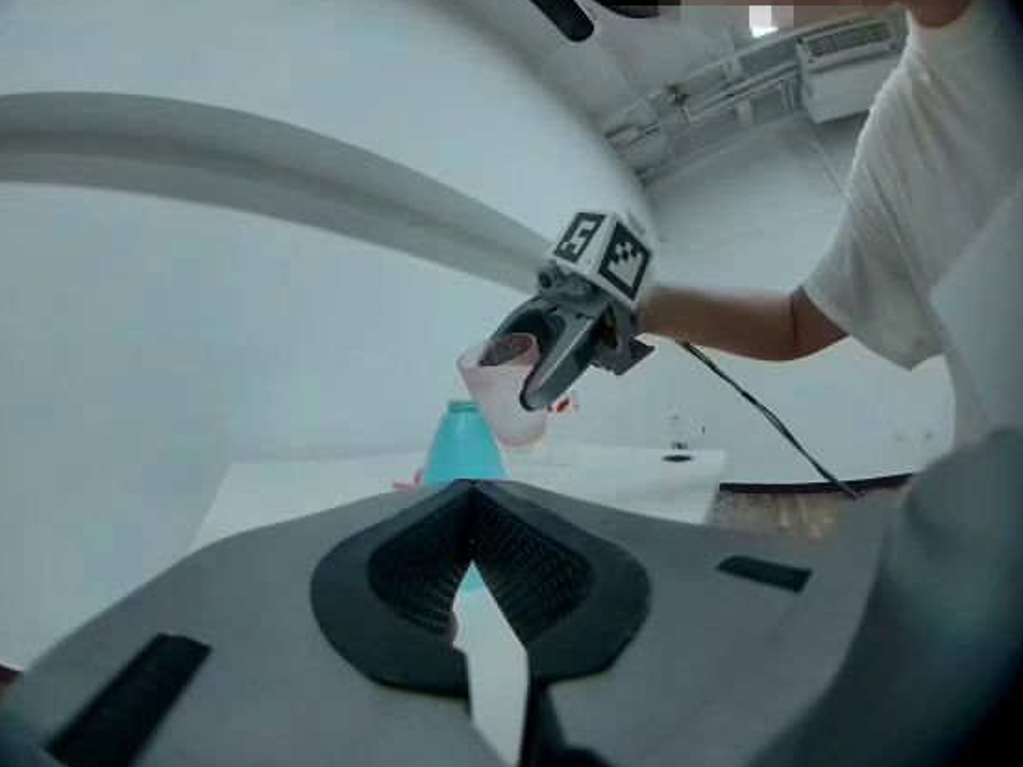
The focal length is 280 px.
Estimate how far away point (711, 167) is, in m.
2.141
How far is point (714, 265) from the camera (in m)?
2.127
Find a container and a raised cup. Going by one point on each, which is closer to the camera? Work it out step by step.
Container: at (459, 438), depth ≈ 20.5 cm
Raised cup: at (505, 390), depth ≈ 24.4 cm
Compare the depths: 20.5 < 24.4
Closer: container
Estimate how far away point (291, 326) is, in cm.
60.1
